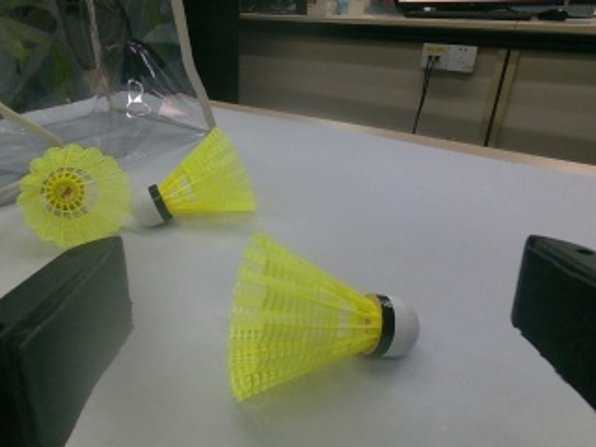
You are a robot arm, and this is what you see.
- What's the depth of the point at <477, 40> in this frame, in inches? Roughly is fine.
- That's 53 in.
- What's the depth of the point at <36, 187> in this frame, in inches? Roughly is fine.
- 9 in.
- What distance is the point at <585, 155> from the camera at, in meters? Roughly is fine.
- 1.33 m from the camera.
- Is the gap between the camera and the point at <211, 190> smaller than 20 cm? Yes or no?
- no
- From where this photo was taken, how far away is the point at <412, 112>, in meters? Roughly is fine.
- Estimated at 1.53 m.
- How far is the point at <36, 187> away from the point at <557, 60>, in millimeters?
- Approximately 1481 mm.
